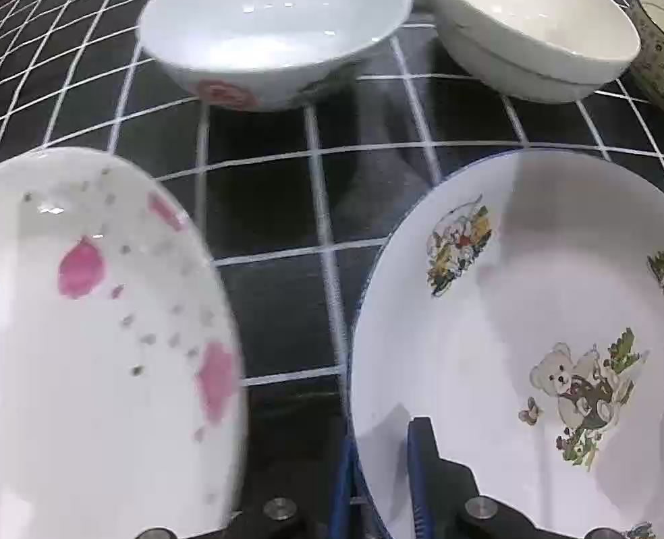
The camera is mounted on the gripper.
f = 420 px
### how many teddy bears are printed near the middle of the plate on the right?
just one

### Find the distance between the pink-flowered white bowl @ column 271, row 29 and the camera. Measure in centimeters.
Somewhere near 18.5 cm.

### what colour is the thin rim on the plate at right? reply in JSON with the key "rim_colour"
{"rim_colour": "blue"}

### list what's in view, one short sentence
A few white bowls and plates with printed designs, a dark surface with a pale grid, and part of a black gripper.

